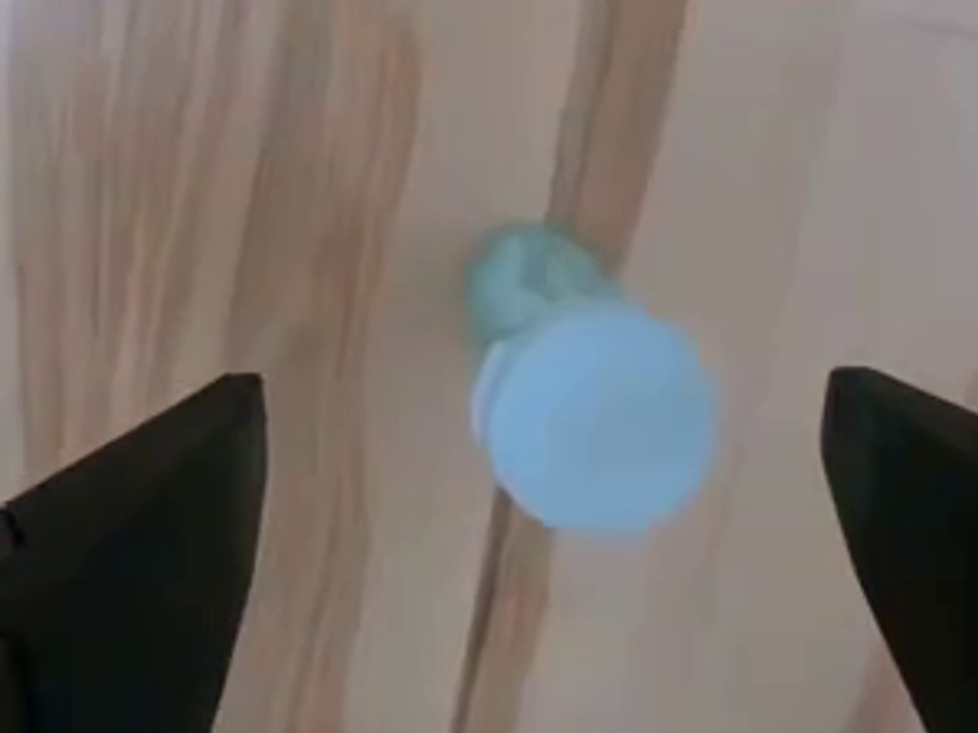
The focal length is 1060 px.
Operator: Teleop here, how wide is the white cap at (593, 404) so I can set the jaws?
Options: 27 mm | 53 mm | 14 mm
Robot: 27 mm
